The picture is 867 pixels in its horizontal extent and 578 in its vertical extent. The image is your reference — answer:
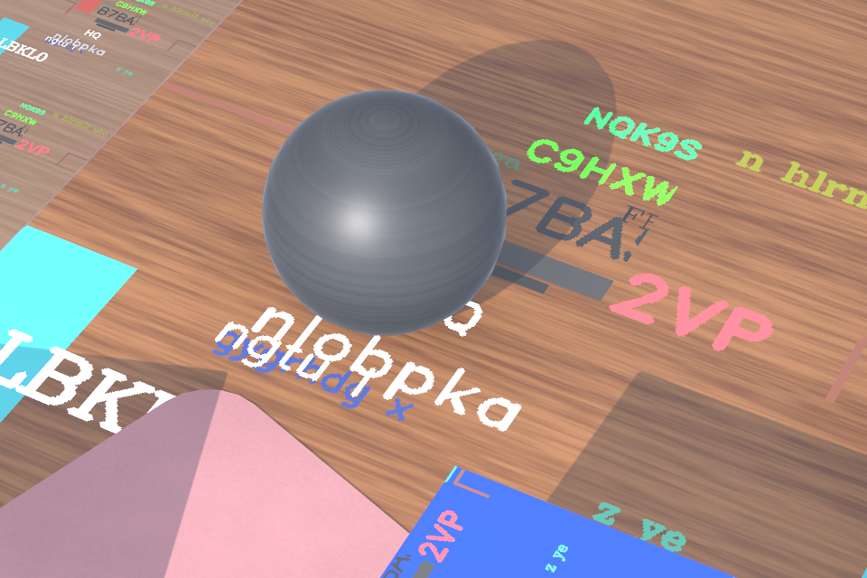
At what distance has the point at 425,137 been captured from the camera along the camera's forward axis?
0.522 meters

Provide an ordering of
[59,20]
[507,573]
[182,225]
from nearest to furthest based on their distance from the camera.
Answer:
[507,573]
[182,225]
[59,20]

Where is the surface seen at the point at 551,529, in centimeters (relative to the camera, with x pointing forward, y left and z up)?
(44.2, -2.2, -4.5)

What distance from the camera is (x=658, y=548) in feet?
1.442

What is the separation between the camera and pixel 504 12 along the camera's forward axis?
2.109 ft

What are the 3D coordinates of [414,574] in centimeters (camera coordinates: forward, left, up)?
(43.4, 0.4, -5.3)

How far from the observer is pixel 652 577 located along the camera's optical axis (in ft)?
1.426

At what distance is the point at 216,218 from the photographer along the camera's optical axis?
22.95 inches

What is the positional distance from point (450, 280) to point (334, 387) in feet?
0.133

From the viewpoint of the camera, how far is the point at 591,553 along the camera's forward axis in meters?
0.439

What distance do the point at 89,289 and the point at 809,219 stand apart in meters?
0.179

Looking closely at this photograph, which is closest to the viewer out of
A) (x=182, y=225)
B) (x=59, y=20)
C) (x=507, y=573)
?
(x=507, y=573)

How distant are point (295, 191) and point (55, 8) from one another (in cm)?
154.0

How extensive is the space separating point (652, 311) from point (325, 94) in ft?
0.371

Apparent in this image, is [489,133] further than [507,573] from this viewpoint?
Yes

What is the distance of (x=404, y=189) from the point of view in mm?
516

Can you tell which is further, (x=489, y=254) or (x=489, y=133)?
(x=489, y=133)

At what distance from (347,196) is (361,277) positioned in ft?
0.061

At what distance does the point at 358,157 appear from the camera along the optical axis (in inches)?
20.39

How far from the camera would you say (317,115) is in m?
0.534

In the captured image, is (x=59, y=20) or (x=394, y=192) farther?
(x=59, y=20)

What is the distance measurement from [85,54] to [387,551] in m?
1.516

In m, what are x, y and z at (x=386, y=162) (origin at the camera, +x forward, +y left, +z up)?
(0.517, 0.010, 0.028)
